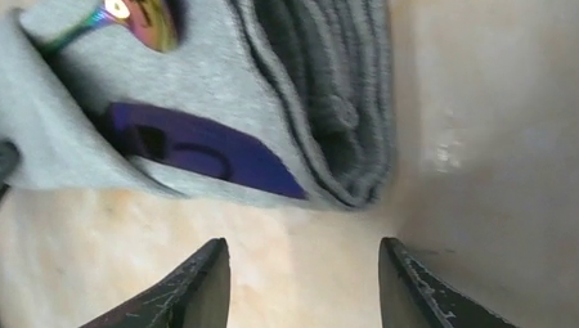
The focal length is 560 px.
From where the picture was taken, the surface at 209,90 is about 17 centimetres away.
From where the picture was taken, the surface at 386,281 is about 13 centimetres away.
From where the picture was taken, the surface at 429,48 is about 13 centimetres away.
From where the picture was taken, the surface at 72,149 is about 24 centimetres away.
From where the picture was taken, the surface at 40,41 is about 24 centimetres away.
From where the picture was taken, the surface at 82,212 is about 31 centimetres away.
